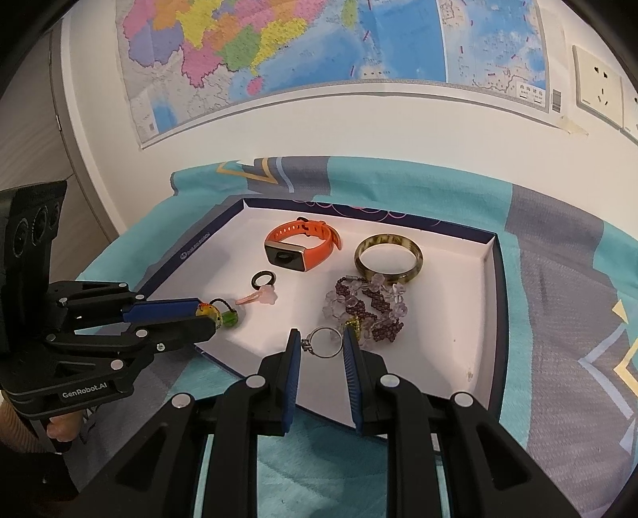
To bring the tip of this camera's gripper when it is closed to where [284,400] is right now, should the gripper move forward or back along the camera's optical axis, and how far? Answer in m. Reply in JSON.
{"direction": "back", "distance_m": 0.055}

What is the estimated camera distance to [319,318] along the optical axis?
0.185 m

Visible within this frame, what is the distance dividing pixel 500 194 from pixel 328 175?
0.240 metres

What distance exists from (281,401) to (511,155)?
0.340m

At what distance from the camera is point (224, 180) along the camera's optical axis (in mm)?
432

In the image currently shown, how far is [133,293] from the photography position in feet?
0.450

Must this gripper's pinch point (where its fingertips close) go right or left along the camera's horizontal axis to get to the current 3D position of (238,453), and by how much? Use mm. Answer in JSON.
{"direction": "left", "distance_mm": 22}

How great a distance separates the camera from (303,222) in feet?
0.842

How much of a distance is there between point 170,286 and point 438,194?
33.5 cm

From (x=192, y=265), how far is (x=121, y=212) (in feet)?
4.009

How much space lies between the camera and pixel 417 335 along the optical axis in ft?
0.527

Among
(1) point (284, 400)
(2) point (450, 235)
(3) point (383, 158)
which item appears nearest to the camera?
(1) point (284, 400)

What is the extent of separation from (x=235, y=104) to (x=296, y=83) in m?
0.129

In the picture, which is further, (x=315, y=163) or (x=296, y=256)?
(x=315, y=163)

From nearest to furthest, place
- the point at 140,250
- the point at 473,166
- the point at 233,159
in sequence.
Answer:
the point at 473,166 < the point at 140,250 < the point at 233,159

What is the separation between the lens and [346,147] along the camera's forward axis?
31.3 cm

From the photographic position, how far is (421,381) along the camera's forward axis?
137mm

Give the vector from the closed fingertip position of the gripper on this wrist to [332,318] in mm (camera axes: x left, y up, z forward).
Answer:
(-8, 4, 54)

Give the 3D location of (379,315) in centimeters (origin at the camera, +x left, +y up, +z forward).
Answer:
(-4.3, -2.9, 17.5)

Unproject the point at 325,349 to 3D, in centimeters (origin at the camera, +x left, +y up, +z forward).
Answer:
(-0.4, -5.2, 16.5)

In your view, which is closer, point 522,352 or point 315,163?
point 522,352

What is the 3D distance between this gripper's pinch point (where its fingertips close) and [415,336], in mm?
74

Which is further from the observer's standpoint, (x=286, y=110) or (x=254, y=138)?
(x=254, y=138)

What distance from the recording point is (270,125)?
337 millimetres

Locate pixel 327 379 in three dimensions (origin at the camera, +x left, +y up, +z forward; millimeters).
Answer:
(-5, -67, 149)

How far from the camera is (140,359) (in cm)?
9.7

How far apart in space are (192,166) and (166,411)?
57.8cm
